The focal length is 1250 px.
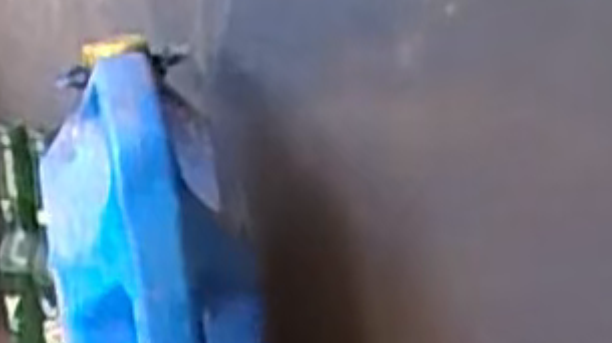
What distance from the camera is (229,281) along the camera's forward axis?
716 millimetres

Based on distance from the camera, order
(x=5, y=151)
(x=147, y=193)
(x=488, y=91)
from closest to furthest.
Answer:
1. (x=147, y=193)
2. (x=488, y=91)
3. (x=5, y=151)

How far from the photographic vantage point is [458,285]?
733mm

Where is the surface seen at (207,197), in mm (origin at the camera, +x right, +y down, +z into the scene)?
(-57, 15, 720)

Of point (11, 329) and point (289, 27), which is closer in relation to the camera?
point (289, 27)

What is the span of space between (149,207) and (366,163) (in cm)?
15.1

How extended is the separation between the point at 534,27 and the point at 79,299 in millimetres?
298

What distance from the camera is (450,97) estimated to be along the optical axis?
0.731 m

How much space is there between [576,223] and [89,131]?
0.935ft

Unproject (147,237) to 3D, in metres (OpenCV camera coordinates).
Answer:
(-0.086, 0.036, 0.675)

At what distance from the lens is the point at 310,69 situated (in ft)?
2.712

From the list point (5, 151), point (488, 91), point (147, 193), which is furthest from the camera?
point (5, 151)

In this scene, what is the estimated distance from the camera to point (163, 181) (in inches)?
25.69

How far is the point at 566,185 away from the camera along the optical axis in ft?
2.283

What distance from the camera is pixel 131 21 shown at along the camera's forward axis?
91.6 centimetres

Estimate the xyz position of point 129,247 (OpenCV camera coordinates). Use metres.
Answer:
(-0.096, 0.041, 0.673)

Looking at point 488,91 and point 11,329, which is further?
point 11,329

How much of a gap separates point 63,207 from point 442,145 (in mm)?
231

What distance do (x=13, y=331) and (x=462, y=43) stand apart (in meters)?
0.530

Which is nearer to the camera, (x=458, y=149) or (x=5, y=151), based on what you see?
(x=458, y=149)

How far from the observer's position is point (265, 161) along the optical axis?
75.7 cm

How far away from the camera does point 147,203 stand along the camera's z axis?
2.175 ft

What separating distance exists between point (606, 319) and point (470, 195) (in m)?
0.100
